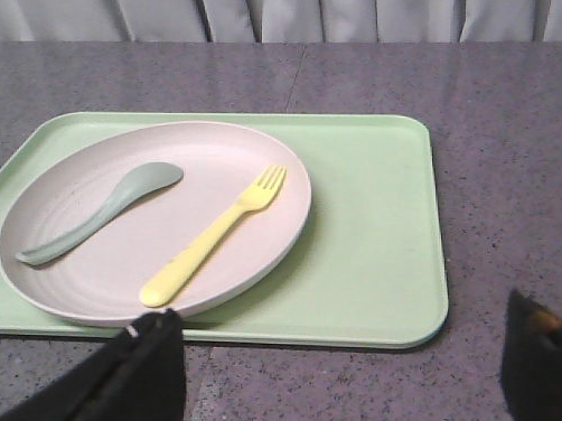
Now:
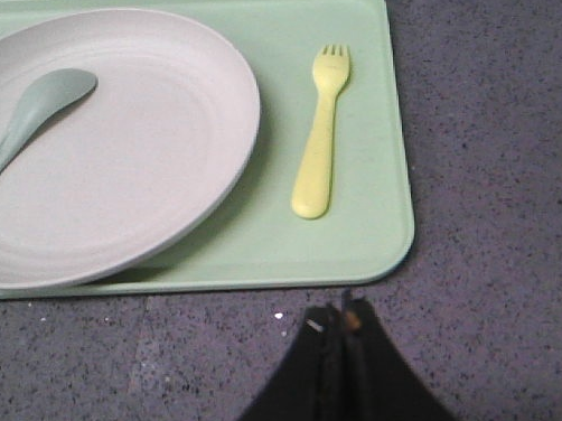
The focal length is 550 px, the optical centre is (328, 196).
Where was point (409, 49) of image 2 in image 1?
[446, 168]
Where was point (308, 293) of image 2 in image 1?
[351, 355]
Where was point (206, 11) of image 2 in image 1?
[278, 131]
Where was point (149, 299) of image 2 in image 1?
[213, 349]
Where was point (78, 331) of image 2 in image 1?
hidden
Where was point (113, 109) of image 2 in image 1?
[196, 198]
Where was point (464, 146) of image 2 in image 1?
[493, 245]
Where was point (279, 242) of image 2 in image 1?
[328, 310]
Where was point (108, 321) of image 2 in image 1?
hidden
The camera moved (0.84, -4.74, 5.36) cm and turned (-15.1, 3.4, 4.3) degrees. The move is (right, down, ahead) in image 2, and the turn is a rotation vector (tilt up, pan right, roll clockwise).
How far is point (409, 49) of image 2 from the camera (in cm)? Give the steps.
Same point in image 1: (446, 168)
Lens distortion: small
Without the rotation = (446, 168) rotated by (15.1, -3.4, -4.3) degrees = (409, 10)
Shift in y = 10 − 49 = -39 px
Pixels from centre = 10 − 196 = -186 px
Depth = (focal length × move down − pixels from centre × move ahead) ÷ shift = (550 × (-4.74) − (-186) × 5.36) ÷ (-39) = (-2607 − (-996.96)) ÷ (-39) = -1610.04 ÷ (-39) = 41.3 cm
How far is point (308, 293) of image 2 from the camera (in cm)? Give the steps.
Same point in image 1: (351, 355)
Lens distortion: small
Without the rotation = (351, 355) rotated by (15.1, -3.4, -4.3) degrees = (324, 205)
Shift in y = 205 − 293 = -88 px
Pixels from centre = 205 − 196 = 9 px
Depth = (focal length × move down − pixels from centre × move ahead) ÷ shift = (550 × (-4.74) − 9 × 5.36) ÷ (-88) = (-2607 − 48.24) ÷ (-88) = -2655.24 ÷ (-88) = 30.2 cm
